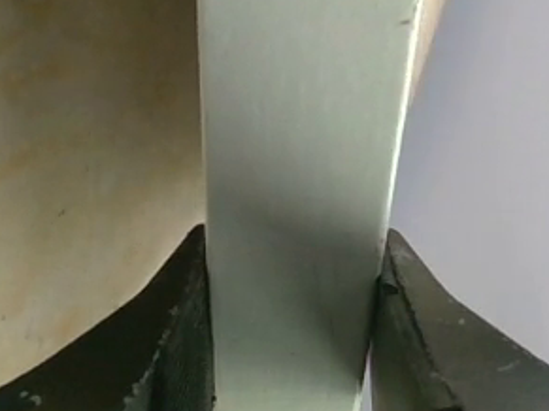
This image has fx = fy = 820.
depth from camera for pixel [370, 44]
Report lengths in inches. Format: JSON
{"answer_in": 3.8}

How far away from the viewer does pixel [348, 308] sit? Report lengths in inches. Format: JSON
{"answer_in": 4.9}

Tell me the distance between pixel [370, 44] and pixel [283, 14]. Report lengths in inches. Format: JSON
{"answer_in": 0.4}

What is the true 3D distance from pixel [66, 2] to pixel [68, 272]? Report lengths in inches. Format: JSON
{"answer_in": 4.8}

